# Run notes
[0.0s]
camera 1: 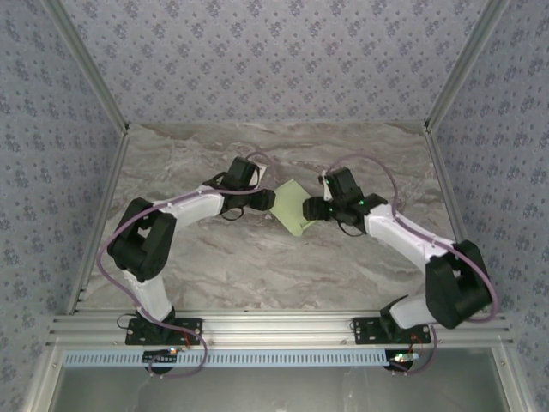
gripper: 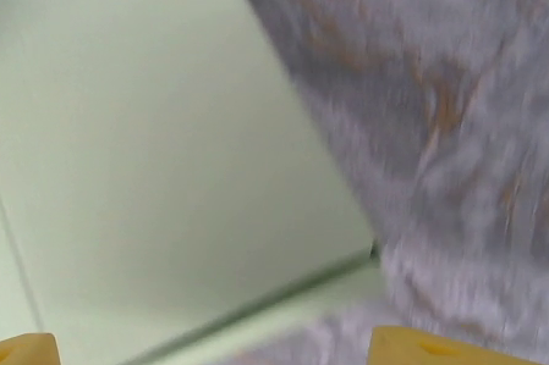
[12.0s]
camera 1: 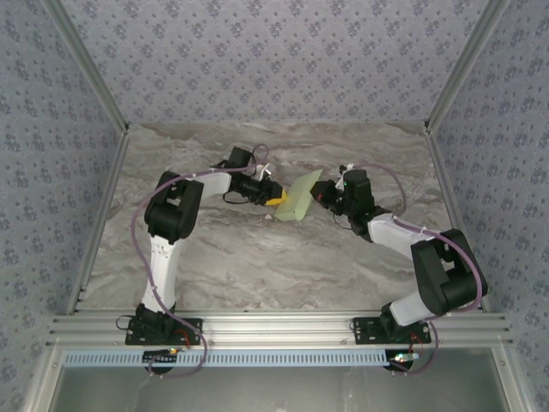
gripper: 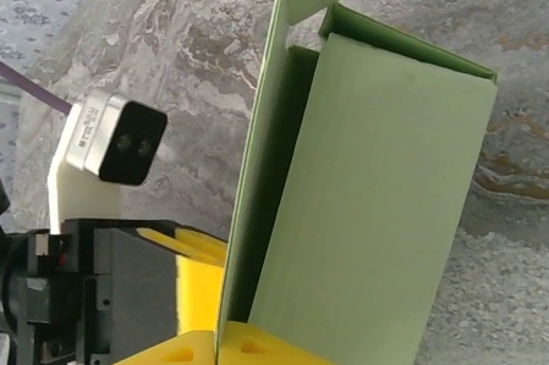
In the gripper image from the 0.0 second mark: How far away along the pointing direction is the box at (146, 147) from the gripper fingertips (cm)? 7.0
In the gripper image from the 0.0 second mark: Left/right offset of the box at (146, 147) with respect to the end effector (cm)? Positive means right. -2.0
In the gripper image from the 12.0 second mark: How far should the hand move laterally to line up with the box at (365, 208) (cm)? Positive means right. +3.3
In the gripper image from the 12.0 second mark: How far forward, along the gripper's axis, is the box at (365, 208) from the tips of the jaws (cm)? 1.9
